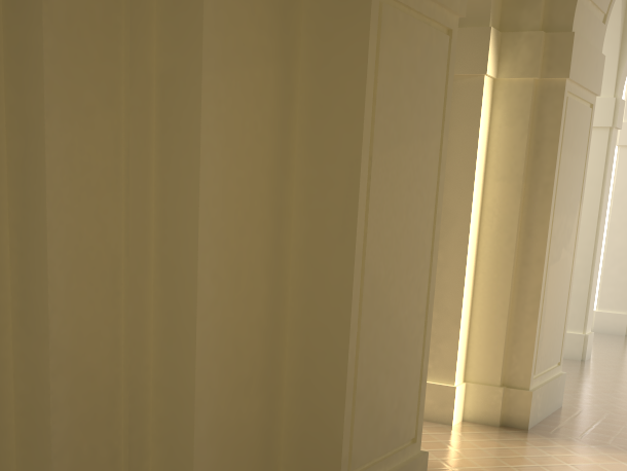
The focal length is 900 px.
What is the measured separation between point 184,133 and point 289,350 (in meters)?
1.61

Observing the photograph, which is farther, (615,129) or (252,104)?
(615,129)

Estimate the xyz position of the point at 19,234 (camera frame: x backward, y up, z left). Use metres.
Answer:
(-4.50, 0.00, 1.44)

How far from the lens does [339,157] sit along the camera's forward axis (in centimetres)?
563

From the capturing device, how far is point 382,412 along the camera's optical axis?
6.16m

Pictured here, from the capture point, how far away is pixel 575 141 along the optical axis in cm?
1007

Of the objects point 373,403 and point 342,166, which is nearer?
point 342,166

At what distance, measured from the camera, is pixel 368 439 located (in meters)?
5.98

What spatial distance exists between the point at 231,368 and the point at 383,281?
1279 mm

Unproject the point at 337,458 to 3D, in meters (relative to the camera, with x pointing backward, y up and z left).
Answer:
(-5.65, -1.41, -0.16)

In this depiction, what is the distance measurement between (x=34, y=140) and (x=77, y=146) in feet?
0.74

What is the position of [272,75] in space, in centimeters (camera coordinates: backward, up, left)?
(-549, 89, 23)

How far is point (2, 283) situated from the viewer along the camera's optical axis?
450cm

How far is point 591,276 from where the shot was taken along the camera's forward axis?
1442 cm

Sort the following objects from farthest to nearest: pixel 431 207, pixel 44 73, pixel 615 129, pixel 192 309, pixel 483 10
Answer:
1. pixel 615 129
2. pixel 483 10
3. pixel 431 207
4. pixel 192 309
5. pixel 44 73

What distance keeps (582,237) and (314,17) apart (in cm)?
980

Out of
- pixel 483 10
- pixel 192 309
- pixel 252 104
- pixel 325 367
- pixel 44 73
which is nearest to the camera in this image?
pixel 44 73

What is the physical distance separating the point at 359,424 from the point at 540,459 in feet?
10.8

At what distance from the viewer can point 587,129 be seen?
413 inches

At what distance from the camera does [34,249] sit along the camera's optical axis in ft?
14.6

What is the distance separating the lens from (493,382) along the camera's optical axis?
31.8 ft

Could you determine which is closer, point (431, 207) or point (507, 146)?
point (431, 207)

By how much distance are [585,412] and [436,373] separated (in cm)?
218
